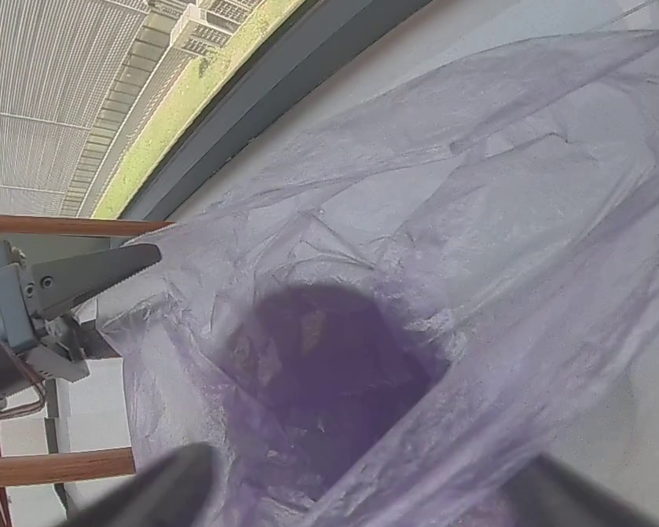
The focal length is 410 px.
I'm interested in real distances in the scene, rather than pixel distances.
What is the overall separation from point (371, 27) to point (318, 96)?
0.13 m

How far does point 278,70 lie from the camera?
0.52 m

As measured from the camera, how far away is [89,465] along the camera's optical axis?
344mm

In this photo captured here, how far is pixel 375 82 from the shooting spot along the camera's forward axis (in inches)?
17.72

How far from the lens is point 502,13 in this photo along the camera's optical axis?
328 millimetres

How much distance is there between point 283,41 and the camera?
1.677ft

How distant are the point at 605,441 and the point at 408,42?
0.44 meters

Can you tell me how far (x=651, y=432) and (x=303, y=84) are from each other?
0.55m

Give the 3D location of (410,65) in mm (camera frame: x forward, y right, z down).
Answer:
(413, 87, -217)

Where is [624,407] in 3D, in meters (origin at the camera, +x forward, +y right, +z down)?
(0.257, 0.223, 0.112)

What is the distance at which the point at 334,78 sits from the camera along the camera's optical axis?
0.51 m

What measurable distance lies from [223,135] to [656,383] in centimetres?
64.1

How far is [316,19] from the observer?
46.2 cm

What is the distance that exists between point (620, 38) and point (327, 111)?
0.35 metres

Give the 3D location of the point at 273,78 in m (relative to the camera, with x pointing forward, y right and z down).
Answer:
(0.527, -0.079, -0.251)

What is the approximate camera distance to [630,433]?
25.2 centimetres

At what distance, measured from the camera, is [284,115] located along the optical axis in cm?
58.4
